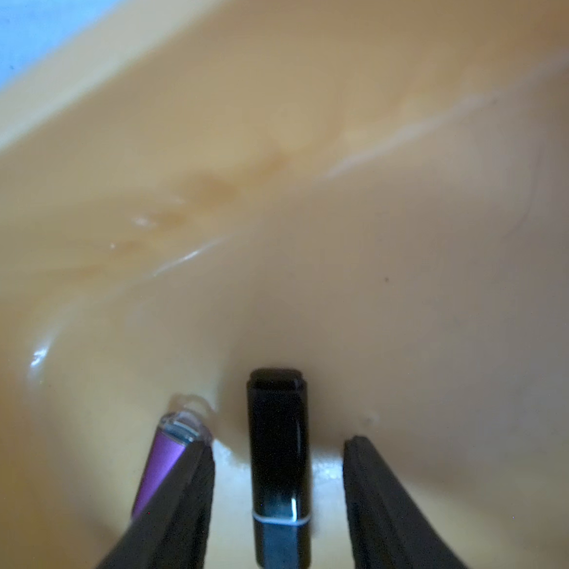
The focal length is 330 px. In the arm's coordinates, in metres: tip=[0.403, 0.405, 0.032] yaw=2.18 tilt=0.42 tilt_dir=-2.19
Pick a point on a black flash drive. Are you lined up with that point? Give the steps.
Black flash drive: at (279, 437)
Going straight down, the gripper lands at: (277, 457)
Error right in the picture ≈ 0.000 m
Error up in the picture ≈ 0.006 m
Picture right, in the arm's axes = (cos(yaw), sin(yaw)) = (cos(2.18), sin(2.18)) = (-0.572, 0.820)
Picture up, in the arm's axes = (-sin(yaw), cos(yaw)) = (-0.820, -0.572)
Move = error right × picture right + error up × picture up = 0.000 × (-0.572, 0.820) + 0.006 × (-0.820, -0.572) = (-0.005, -0.003) m
New position = tip + move = (0.403, 0.405) + (-0.005, -0.003) = (0.398, 0.402) m
Length of the move = √((-0.005)² + (-0.003)²) = 0.006 m
Lined up (within 0.02 m)? 0.006 < 0.02, so yes
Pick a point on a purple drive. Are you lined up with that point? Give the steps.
Purple drive: at (181, 427)
Going straight down, the gripper lands at: (277, 457)
Error right in the picture ≈ -0.030 m
Error up in the picture ≈ 0.004 m
Picture right, in the arm's axes = (cos(yaw), sin(yaw)) = (cos(2.18), sin(2.18)) = (-0.572, 0.820)
Picture up, in the arm's axes = (-sin(yaw), cos(yaw)) = (-0.820, -0.572)
Move = error right × picture right + error up × picture up = -0.030 × (-0.572, 0.820) + 0.004 × (-0.820, -0.572) = (0.014, -0.027) m
New position = tip + move = (0.403, 0.405) + (0.014, -0.027) = (0.417, 0.378) m
Length of the move = √(0.014² + (-0.027)²) = 0.030 m
Lined up (within 0.02 m)? 0.030 ≥ 0.02, so no
